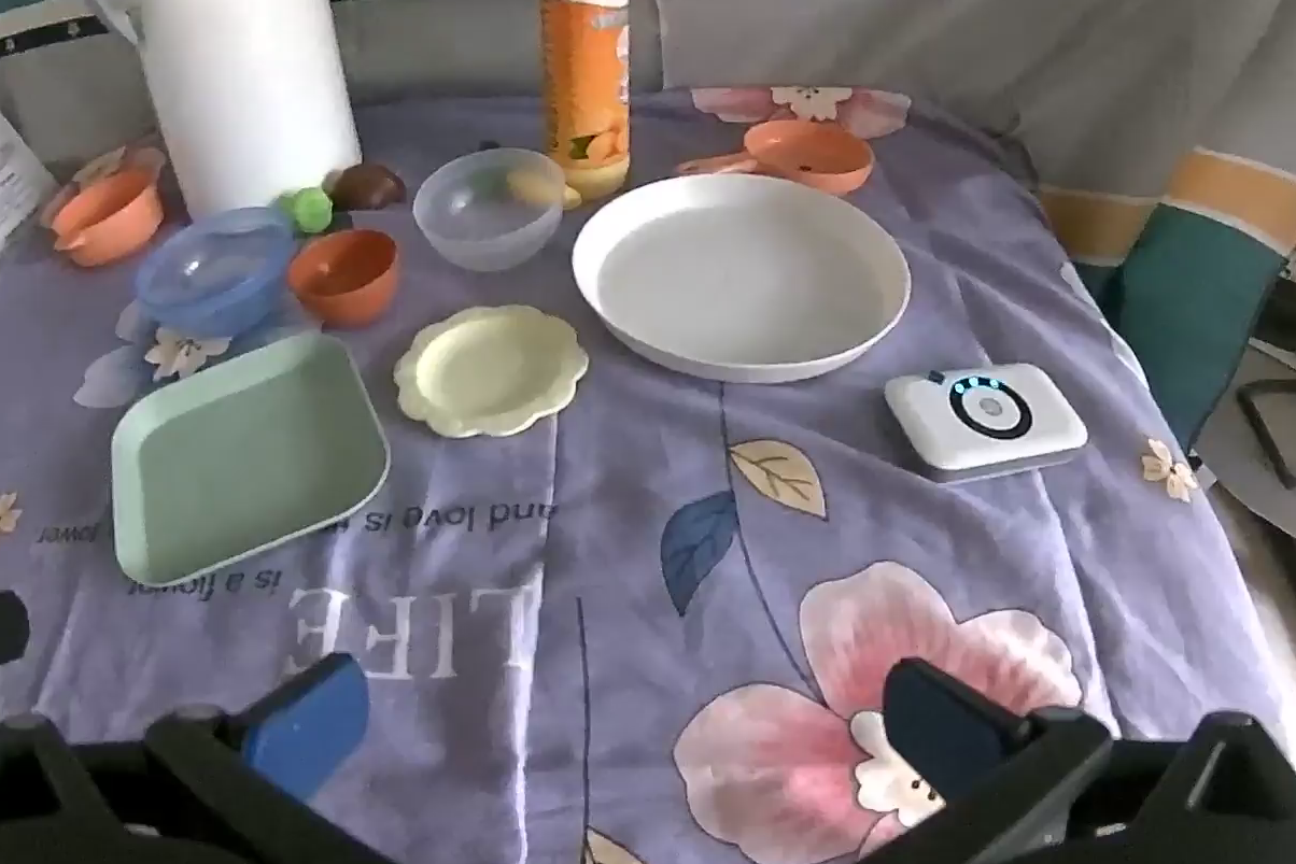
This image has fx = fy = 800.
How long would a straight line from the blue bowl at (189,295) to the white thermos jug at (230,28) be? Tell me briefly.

Around 0.179 m.

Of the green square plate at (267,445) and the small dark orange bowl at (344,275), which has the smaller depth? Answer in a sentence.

I'd say the green square plate.

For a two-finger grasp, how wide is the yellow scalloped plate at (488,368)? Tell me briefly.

The yellow scalloped plate at (488,368): about 0.100 m.

